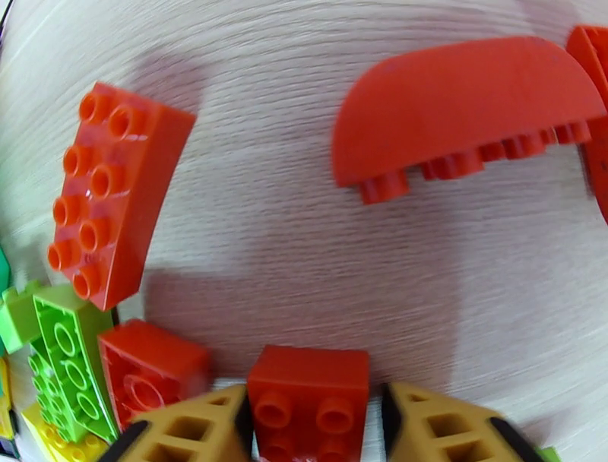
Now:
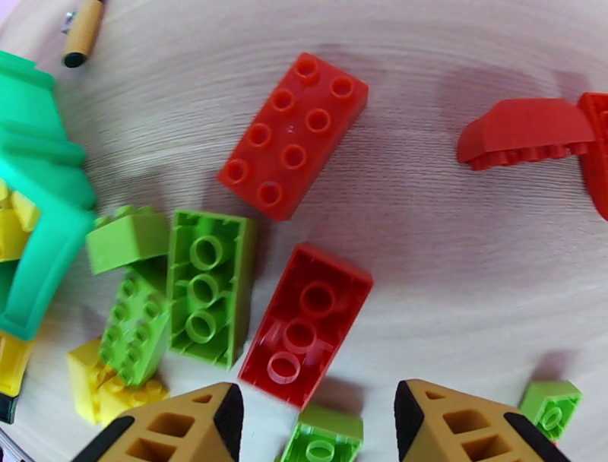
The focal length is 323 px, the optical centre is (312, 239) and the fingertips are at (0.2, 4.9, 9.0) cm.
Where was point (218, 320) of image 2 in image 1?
[94, 402]
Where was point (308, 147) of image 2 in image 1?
[98, 222]
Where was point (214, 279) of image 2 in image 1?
[77, 366]
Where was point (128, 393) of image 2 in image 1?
[70, 450]
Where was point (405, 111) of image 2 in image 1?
[250, 116]
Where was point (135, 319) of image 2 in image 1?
[49, 391]
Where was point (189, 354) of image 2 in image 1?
[91, 428]
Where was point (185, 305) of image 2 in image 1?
[70, 385]
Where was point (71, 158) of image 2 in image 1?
out of view
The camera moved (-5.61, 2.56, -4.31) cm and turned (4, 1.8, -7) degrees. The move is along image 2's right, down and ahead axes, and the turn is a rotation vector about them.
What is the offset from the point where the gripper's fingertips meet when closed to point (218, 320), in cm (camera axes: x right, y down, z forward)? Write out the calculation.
Match in image 1: (94, 402)
Lens distortion: too large to triangulate
Depth by eye ~ 12.6 cm
Right of the camera ~ -3.9 cm
Down from the camera ~ 3.3 cm
From the fingertips = (right, down, depth) - fingertips = (-3.9, 3.3, 12.6) - (0.2, 4.9, 9.0) = (-4.1, -1.6, 3.6) cm
Is that point where the fingertips would close? no
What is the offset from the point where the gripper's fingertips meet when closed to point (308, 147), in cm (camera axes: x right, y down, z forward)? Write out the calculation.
Match in image 1: (98, 222)
Lens distortion: too large to triangulate
Depth by eye ~ 11.5 cm
Right of the camera = (x - centre x) * depth / focal length = (308 - 312) * 11.5 / 323 = -0.1 cm
Down from the camera = (y - centre y) * depth / focal length = (147 - 239) * 11.5 / 323 = -3.3 cm
From the fingertips = (right, down, depth) - fingertips = (-0.1, -3.3, 11.5) - (0.2, 4.9, 9.0) = (-0.3, -8.2, 2.5) cm
Is that point where the fingertips would close? no
